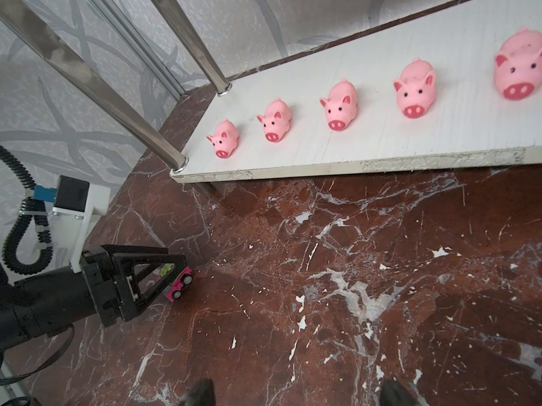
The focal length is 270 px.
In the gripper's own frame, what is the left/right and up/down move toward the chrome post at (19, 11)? 10.0 inches to the left / 5.9 inches up
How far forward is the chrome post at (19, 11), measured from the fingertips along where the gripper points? 10.2 inches
